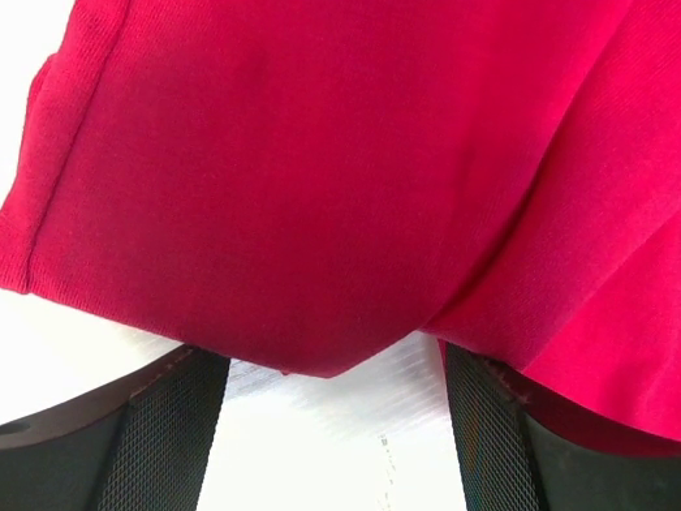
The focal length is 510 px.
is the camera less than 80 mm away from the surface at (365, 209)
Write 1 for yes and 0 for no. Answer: 0
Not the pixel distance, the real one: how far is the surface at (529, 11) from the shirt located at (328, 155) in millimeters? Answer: 52
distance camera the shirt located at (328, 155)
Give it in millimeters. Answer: 111
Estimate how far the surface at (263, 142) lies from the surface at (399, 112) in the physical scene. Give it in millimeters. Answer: 30
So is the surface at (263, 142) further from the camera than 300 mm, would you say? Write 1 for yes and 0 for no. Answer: 0
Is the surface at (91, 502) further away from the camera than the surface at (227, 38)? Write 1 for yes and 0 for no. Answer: 0
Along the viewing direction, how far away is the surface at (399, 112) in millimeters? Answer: 111
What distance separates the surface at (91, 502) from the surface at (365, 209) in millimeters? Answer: 74
